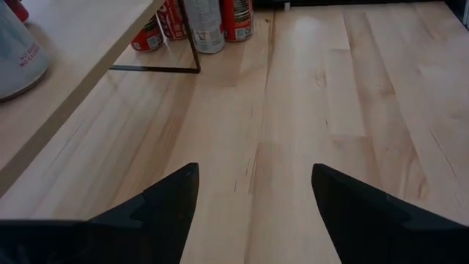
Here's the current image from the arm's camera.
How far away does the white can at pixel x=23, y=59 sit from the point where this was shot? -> Looks like 0.170 meters.
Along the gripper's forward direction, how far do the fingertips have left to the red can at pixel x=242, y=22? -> The red can at pixel x=242, y=22 is 0.370 meters ahead.
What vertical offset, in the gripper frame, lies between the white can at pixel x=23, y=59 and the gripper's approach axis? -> That's 0.048 meters up, gripper frame.
